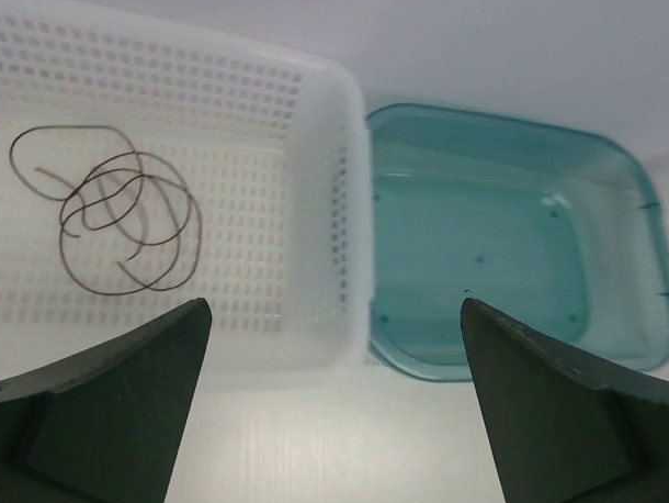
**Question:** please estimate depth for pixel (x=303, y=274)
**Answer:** about 15.1 inches

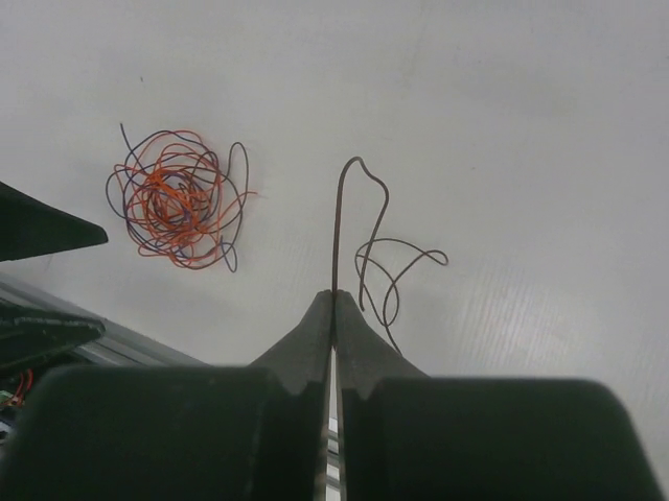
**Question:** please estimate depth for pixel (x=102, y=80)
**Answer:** about 18.9 inches

